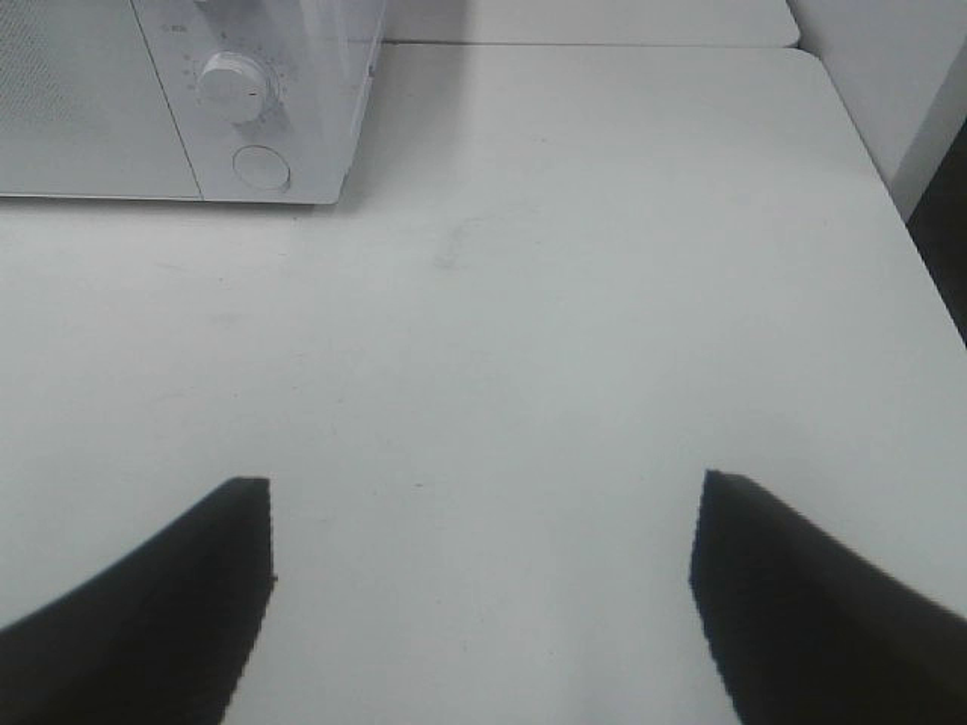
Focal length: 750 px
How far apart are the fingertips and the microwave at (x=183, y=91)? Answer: around 41.9 cm
